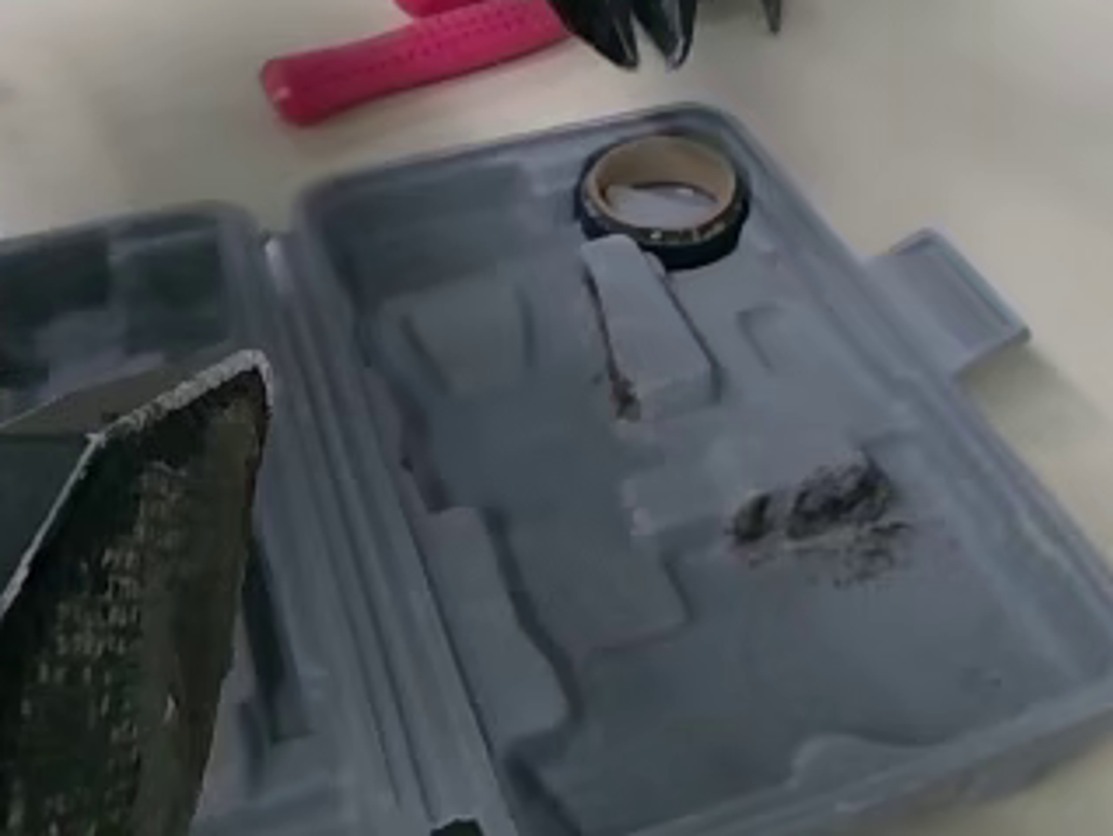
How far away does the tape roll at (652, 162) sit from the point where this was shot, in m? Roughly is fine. 0.34
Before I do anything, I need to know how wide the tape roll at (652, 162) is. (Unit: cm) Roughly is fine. 4
